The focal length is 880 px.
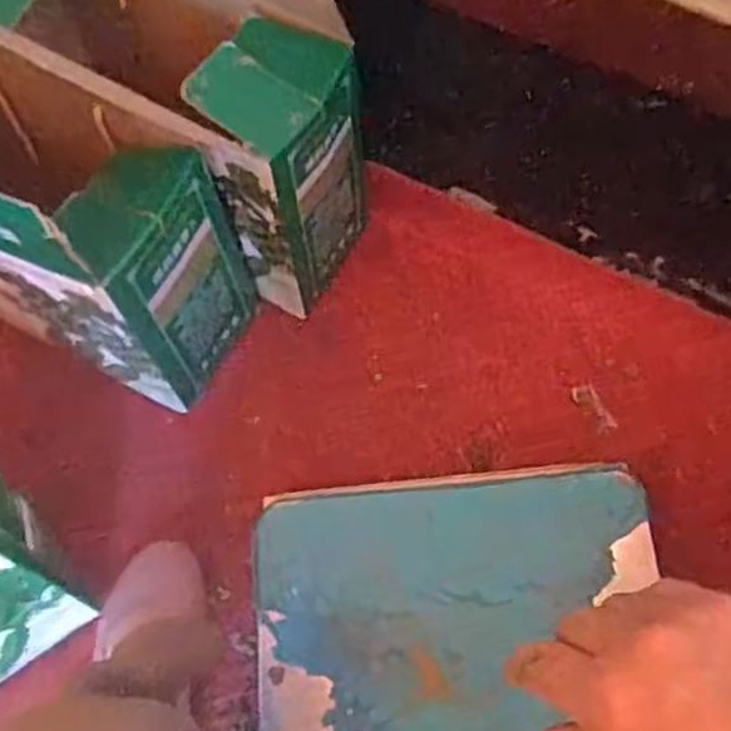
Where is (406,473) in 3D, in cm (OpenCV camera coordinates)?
(4.2, 10.6, 85.4)

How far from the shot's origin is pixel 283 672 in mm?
683

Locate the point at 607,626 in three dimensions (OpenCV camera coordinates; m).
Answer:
(0.088, 0.095, 0.312)

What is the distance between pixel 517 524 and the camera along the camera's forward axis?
0.733 meters

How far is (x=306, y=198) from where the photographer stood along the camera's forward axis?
2.519ft

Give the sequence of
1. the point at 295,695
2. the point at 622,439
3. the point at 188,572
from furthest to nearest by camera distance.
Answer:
the point at 622,439
the point at 188,572
the point at 295,695

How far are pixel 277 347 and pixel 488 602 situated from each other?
0.346 m

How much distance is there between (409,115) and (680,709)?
2.338ft

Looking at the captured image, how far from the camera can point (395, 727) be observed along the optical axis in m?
0.669

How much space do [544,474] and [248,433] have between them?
11.76 inches

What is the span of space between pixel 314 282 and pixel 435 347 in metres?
0.138

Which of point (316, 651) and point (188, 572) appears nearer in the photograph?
point (316, 651)

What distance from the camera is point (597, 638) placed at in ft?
1.011

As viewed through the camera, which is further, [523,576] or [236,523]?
[236,523]

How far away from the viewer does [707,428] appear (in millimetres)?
838

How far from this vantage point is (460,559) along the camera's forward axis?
720 millimetres

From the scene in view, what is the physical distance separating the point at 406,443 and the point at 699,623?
573 mm

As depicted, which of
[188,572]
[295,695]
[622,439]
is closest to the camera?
[295,695]

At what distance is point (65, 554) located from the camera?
0.845 meters

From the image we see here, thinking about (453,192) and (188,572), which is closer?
(188,572)

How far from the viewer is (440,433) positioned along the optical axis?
2.834 feet

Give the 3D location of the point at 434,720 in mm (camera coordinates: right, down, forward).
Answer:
(54, 276, 672)

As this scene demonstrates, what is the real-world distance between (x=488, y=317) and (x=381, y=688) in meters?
0.387
